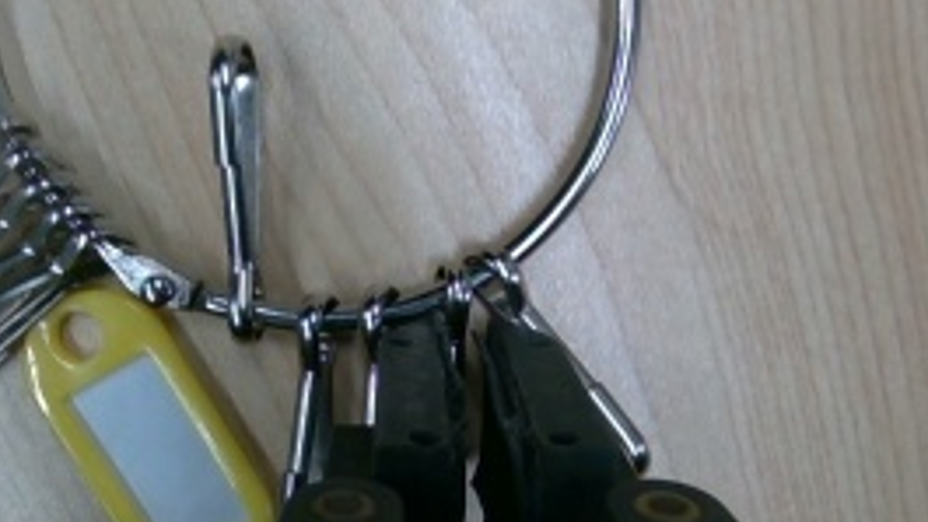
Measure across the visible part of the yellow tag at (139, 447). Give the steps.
Real size: about 2.1 cm
Edge pixels: (86, 482), (210, 403)
Size in the image = sqrt((210 - 86)^2 + (482 - 403)^2) = 147 px
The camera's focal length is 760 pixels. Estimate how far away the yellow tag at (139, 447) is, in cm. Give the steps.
Distance from the camera = focal length * real size / size in the image = 760 * 2.1 / 147 = 10.9 cm
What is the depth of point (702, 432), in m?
0.114
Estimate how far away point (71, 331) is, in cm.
10.5
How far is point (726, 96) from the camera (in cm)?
10.5
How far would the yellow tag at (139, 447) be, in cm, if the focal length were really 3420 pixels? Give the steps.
Distance from the camera = focal length * real size / size in the image = 3420 * 2.1 / 147 = 48.9 cm
